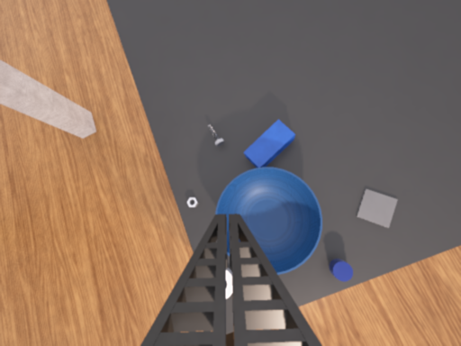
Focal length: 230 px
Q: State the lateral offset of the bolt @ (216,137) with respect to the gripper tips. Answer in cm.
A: My estimate is 2.0 cm to the left.
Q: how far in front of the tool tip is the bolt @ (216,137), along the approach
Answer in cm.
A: 39.2 cm in the pointing direction.
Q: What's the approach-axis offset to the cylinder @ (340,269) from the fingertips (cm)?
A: Around 19.3 cm forward.
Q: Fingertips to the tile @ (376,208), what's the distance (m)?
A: Distance is 0.409 m.
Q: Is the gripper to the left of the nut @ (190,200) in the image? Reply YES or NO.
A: NO
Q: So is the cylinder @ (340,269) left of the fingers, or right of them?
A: The cylinder @ (340,269)? right.
